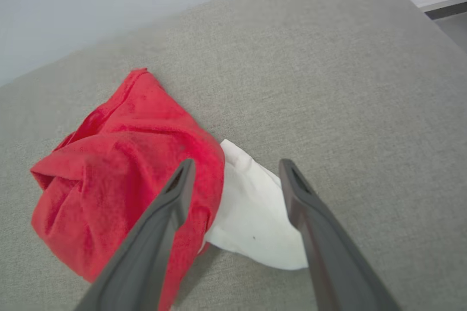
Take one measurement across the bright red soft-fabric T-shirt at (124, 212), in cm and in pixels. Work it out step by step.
Real span ≈ 13.8 cm
Endpoints: (69, 267), (207, 133)
Span in pixels = √((207 − 69)² + (267 − 133)²) = 192 px
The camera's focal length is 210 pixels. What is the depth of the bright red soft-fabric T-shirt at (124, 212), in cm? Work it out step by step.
Distance from the camera = focal length × real span ÷ span in pixels = 210 × 13.8 ÷ 192 = 15.1 cm
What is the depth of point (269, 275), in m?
0.163
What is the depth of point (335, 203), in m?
0.170
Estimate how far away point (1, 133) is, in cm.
30.2
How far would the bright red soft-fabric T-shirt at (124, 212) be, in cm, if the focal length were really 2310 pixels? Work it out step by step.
Distance from the camera = focal length × real span ÷ span in pixels = 2310 × 13.8 ÷ 192 = 166.0 cm
